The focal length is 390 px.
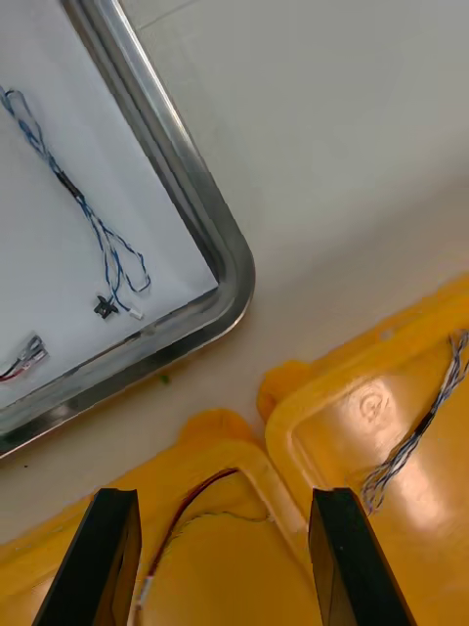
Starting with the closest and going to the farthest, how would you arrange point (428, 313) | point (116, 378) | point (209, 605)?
point (428, 313) < point (116, 378) < point (209, 605)

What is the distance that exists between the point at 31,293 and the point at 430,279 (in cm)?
26.5

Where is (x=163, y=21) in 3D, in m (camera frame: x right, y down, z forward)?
(-0.037, -0.175, 0.229)

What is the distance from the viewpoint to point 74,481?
26.2 centimetres

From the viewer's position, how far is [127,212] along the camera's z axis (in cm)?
23.9

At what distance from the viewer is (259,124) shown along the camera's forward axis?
242mm

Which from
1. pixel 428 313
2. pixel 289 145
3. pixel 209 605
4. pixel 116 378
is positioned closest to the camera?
pixel 428 313

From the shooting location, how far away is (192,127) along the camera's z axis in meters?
0.239

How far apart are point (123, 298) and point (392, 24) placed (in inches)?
9.59

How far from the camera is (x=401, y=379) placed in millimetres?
271

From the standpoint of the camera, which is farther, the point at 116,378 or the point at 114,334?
the point at 114,334

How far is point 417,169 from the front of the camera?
256 millimetres

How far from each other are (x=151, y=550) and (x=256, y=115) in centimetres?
30.1

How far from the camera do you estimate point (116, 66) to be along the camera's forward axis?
0.220m

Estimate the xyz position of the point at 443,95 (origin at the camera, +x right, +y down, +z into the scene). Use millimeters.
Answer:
(143, -143, 251)

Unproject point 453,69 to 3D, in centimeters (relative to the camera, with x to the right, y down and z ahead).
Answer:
(14.9, -15.9, 24.9)

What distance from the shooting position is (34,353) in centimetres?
24.4

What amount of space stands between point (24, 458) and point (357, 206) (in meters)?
0.278

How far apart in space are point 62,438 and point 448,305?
249 mm

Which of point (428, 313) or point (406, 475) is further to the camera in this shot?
point (406, 475)

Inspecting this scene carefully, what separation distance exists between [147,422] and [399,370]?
0.178 metres

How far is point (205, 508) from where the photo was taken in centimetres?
27.0
